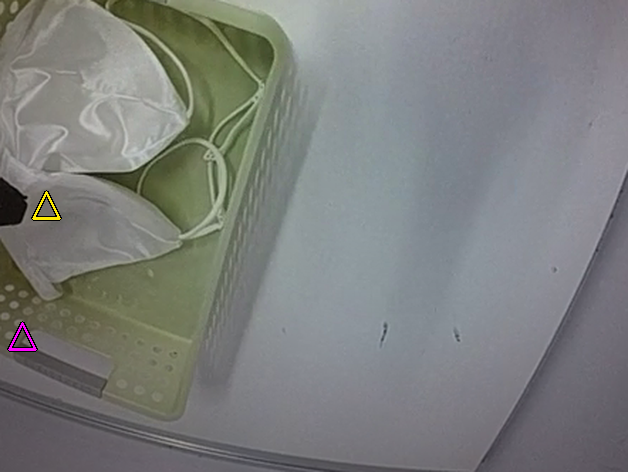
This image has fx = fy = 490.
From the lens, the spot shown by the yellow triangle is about 292 millimetres away.
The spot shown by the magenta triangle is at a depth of 334 millimetres.
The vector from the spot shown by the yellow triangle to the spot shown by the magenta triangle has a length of 120 millimetres.
